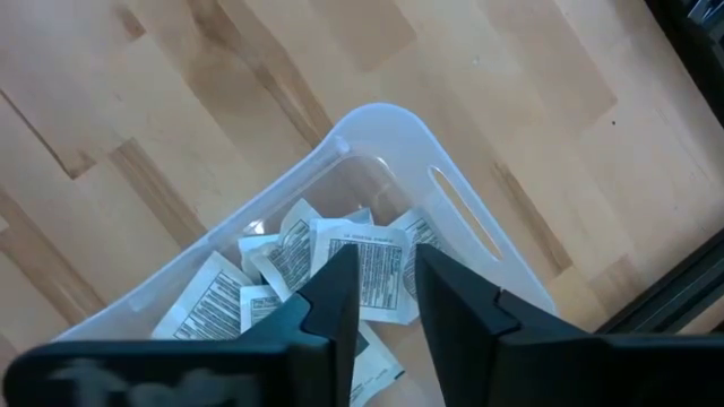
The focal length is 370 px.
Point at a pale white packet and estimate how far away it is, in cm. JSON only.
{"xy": [388, 305], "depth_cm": 20.2}
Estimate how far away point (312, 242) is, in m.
0.21
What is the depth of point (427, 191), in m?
0.21
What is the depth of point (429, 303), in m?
0.09
